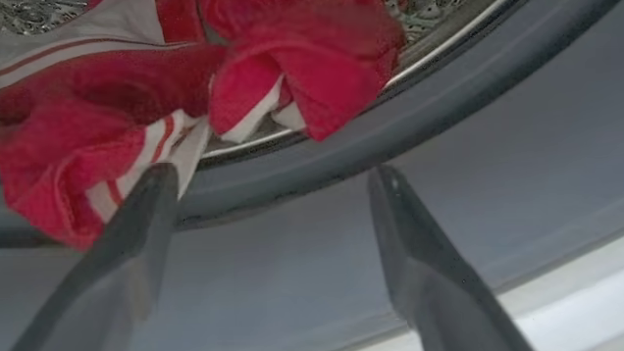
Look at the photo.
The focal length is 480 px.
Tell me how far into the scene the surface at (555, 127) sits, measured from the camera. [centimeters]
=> The surface at (555, 127) sits about 12.9 centimeters away.
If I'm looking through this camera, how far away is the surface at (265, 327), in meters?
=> Estimated at 0.138 meters.
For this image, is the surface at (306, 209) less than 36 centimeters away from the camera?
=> Yes
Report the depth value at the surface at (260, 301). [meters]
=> Roughly 0.142 meters.
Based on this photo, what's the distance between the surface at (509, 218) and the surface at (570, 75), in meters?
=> Somewhere around 0.041 meters.
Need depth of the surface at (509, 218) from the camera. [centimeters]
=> 13.2 centimeters.
